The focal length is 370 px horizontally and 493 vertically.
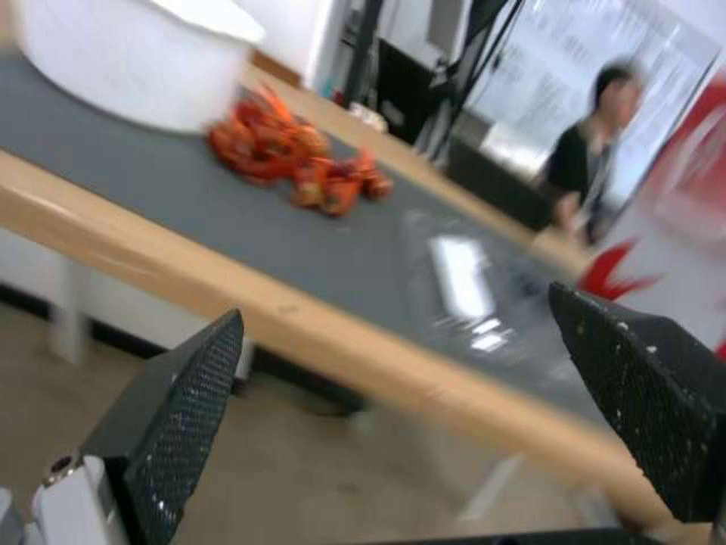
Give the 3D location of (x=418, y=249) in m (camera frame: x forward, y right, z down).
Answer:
(0.423, 0.064, -0.022)

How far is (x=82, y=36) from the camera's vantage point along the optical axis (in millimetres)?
297

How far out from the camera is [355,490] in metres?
1.109

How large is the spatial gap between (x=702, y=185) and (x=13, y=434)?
4.517ft

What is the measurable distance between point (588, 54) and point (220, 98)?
2.862m

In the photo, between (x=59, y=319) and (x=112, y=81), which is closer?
(x=112, y=81)

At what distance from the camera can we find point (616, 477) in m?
0.296

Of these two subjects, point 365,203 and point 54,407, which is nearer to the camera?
point 365,203

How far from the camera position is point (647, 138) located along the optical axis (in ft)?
8.706

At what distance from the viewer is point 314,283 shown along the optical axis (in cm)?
28.9

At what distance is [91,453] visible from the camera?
6.6 centimetres

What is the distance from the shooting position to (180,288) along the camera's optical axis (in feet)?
0.792

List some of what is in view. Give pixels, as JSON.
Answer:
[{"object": "lid", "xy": [459, 276]}]

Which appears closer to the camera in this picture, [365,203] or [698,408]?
[698,408]

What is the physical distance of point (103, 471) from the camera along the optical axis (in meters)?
0.064

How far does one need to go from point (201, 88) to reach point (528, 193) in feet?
2.145

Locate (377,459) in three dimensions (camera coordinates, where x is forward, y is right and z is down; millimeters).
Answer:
(1216, 49, 458)

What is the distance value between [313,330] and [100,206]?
0.522ft
